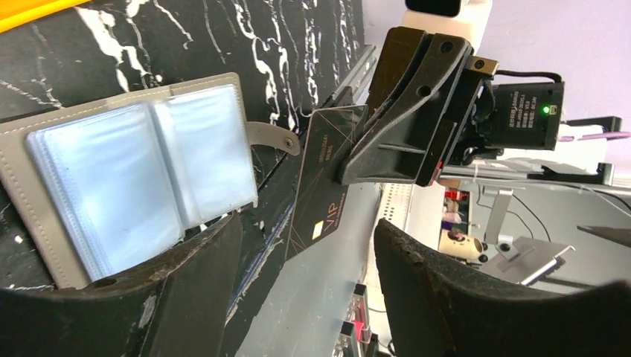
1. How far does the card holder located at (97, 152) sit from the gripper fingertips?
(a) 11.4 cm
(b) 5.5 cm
a
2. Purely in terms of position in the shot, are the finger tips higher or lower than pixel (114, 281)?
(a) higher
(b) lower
a
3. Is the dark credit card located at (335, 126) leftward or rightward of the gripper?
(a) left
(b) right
b
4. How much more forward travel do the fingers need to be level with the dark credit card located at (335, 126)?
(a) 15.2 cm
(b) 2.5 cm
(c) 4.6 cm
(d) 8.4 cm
c
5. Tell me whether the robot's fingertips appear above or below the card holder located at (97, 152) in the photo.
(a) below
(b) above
a
